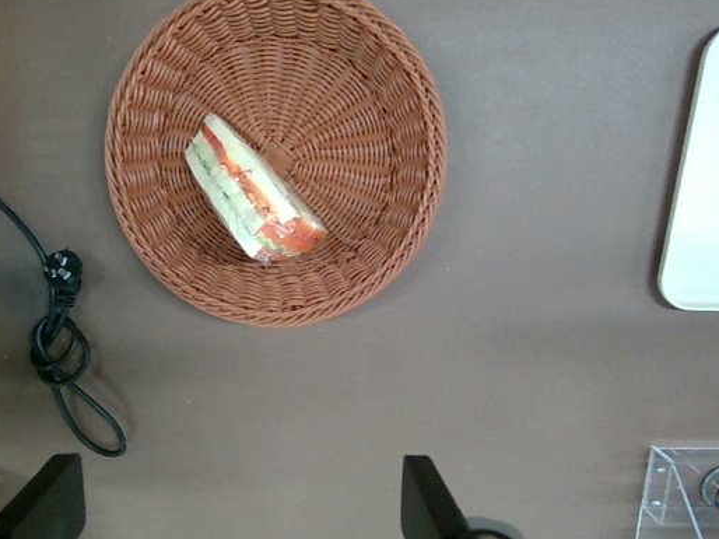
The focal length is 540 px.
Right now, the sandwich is 297 mm from the gripper tips.
